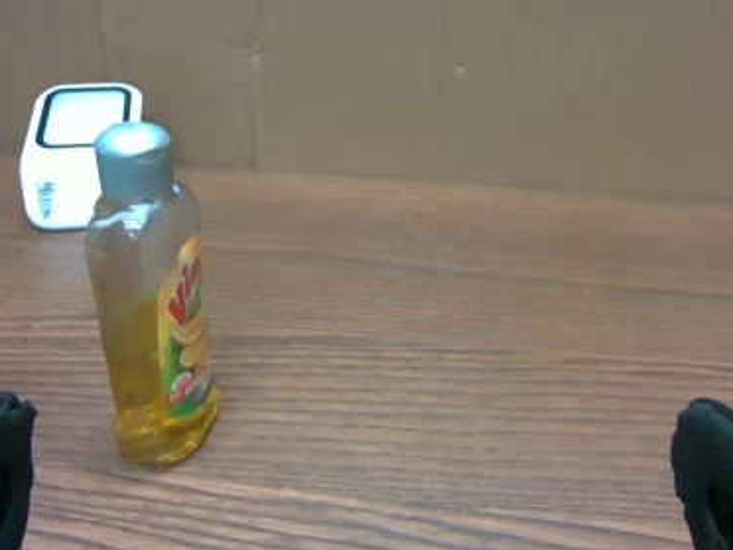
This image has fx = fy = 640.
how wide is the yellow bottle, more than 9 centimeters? No.
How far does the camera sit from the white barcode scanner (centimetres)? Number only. 54.7
